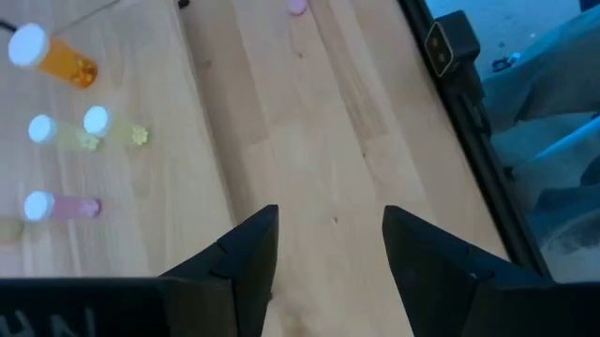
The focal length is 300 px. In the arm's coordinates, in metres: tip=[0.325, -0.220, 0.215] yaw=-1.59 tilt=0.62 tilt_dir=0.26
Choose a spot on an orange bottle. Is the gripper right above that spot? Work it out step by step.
Orange bottle: at (40, 51)
Spot straight below the gripper: (354, 238)
Error right in the picture: about -0.304 m
Error up in the picture: about 0.187 m
Picture right, in the arm's axes = (cos(yaw), sin(yaw)) = (cos(-1.59), sin(-1.59)) = (-0.019, -1.000)
Picture up, in the arm's axes = (-sin(yaw), cos(yaw)) = (1.000, -0.019)
Move = error right * picture right + error up * picture up = -0.304 * (-0.019, -1.000) + 0.187 * (1.000, -0.019) = (0.193, 0.300) m
Goal = tip + move = (0.325, -0.220) + (0.193, 0.300) = (0.518, 0.080) m
Length of the move = sqrt(0.193^2 + 0.300^2) = 0.357 m
Lined up (within 0.02 m)? 0.357 >= 0.02, so no
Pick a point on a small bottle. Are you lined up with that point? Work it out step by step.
Small bottle: at (47, 205)
Spot straight below the gripper: (354, 238)
Error right in the picture: about -0.279 m
Error up in the picture: about 0.031 m
Picture right, in the arm's axes = (cos(yaw), sin(yaw)) = (cos(-1.59), sin(-1.59)) = (-0.019, -1.000)
Picture up, in the arm's axes = (-sin(yaw), cos(yaw)) = (1.000, -0.019)
Move = error right * picture right + error up * picture up = -0.279 * (-0.019, -1.000) + 0.031 * (1.000, -0.019) = (0.036, 0.278) m
Goal = tip + move = (0.325, -0.220) + (0.036, 0.278) = (0.361, 0.058) m
Length of the move = sqrt(0.036^2 + 0.278^2) = 0.280 m
Lined up (within 0.02 m)? 0.280 >= 0.02, so no
